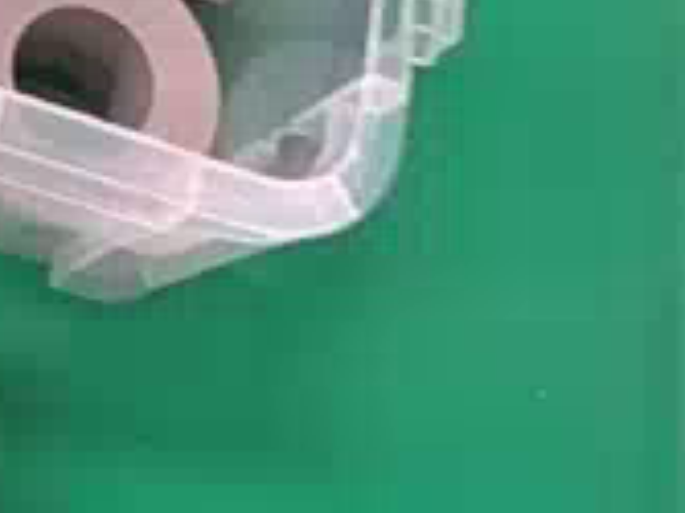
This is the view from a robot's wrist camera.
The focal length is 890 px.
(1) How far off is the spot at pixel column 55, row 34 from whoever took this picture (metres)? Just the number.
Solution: 0.306
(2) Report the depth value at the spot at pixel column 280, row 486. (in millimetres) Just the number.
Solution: 358
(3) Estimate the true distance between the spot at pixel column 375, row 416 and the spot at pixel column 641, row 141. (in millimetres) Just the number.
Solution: 234
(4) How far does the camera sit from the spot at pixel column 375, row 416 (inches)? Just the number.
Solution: 15.3
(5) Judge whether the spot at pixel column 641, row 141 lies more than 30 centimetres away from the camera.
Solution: yes
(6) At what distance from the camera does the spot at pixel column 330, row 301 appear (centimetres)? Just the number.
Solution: 39.0
